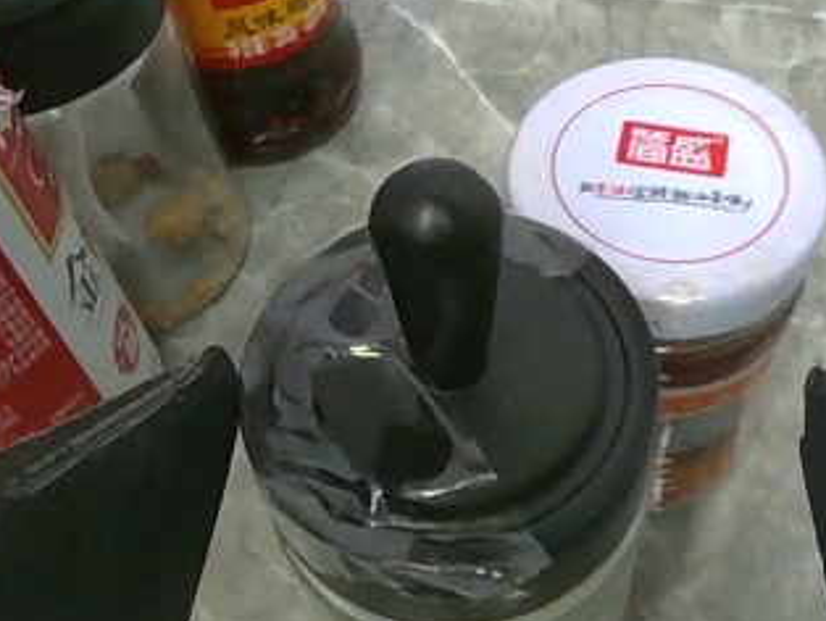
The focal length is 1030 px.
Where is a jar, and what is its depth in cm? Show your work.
Pixel: (669, 164)
Opposite edges: (609, 63), (764, 377)
Size in pixels = √((764 - 609)² + (377 - 63)²) = 350 px
True size ≈ 7.1 cm
Distance from the camera = focal length × true size / size in pixels = 1030 × 7.1 / 350 = 20.9 cm
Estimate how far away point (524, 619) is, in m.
0.14
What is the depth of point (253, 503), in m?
0.25
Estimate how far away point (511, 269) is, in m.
0.16
